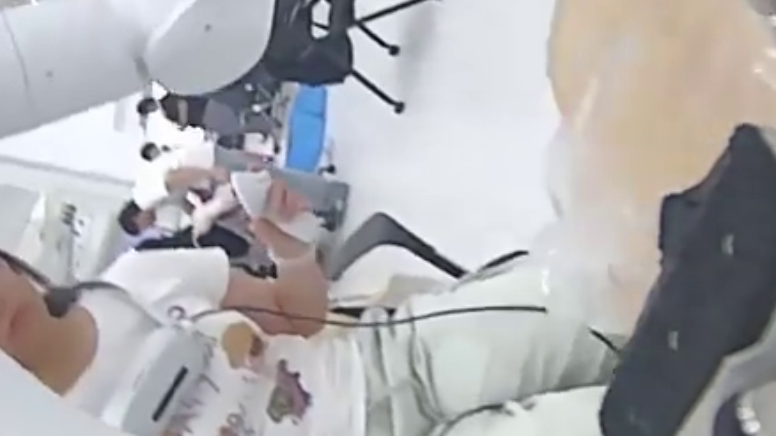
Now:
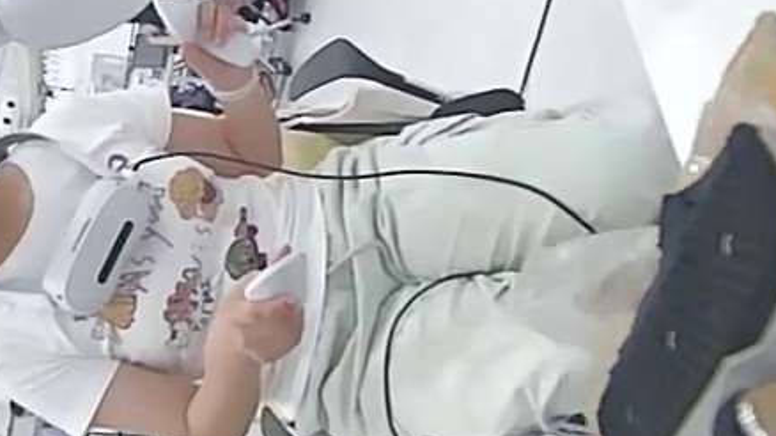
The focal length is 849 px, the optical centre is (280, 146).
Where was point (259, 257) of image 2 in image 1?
[302, 397]
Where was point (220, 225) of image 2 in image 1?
[264, 377]
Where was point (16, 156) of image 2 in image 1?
[86, 300]
